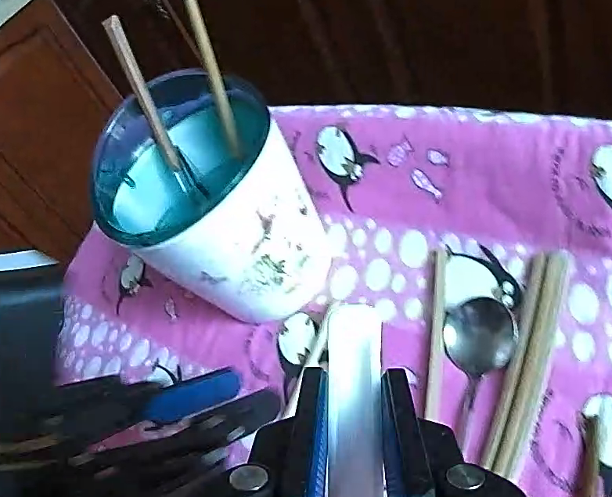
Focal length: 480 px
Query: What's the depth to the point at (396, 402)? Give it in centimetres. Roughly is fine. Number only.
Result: 10
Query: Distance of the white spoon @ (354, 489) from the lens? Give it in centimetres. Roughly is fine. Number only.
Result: 10
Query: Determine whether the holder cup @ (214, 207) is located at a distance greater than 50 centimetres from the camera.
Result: no
